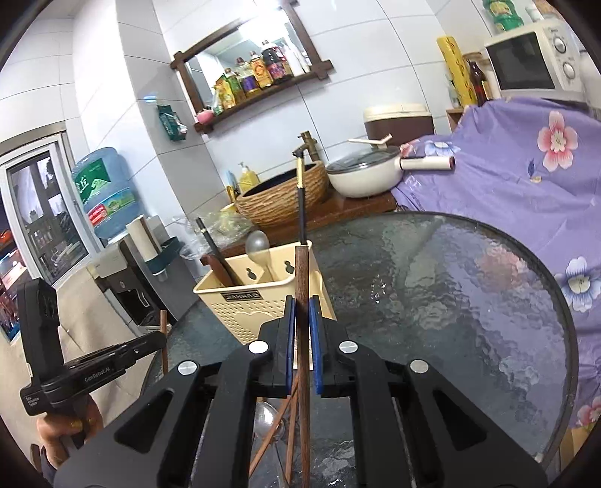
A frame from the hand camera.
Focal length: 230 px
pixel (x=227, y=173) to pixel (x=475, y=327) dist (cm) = 121.9
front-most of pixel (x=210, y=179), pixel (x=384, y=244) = pixel (x=384, y=244)
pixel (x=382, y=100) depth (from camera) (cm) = 91.6
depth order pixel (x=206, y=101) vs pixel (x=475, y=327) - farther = pixel (x=206, y=101)
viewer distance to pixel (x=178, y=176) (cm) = 90.0
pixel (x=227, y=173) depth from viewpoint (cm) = 115.7
